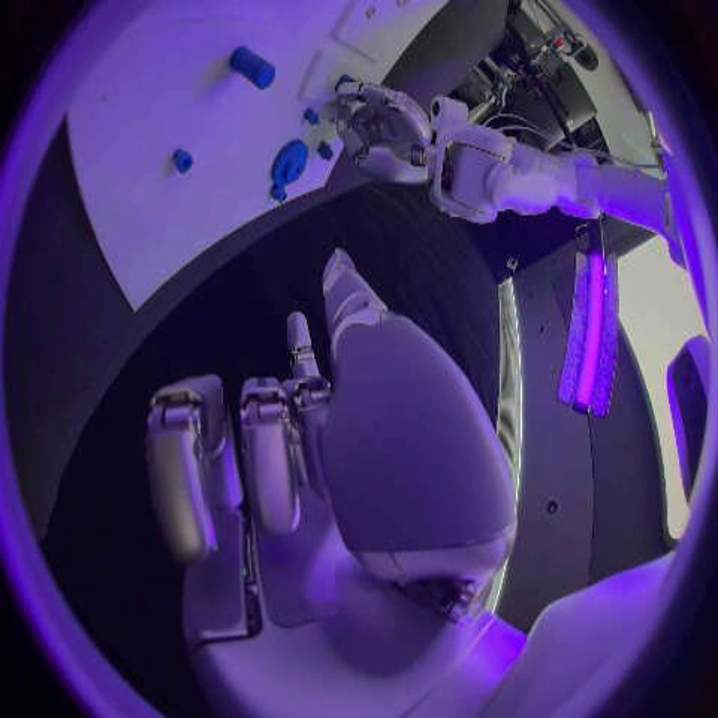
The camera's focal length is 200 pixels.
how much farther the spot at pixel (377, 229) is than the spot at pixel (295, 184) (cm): 83.2
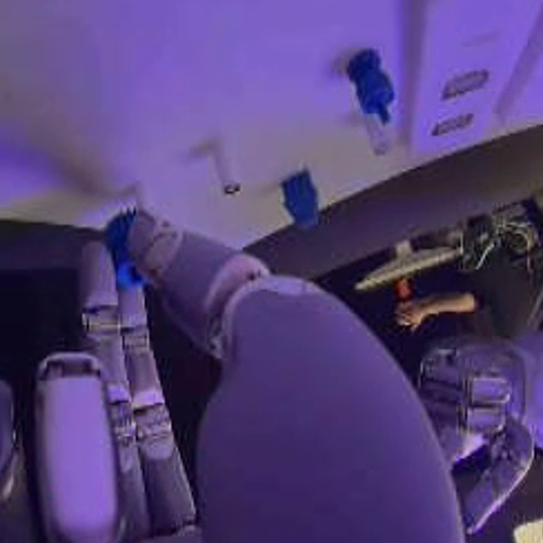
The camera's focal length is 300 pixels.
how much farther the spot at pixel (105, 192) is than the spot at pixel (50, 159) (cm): 3.5
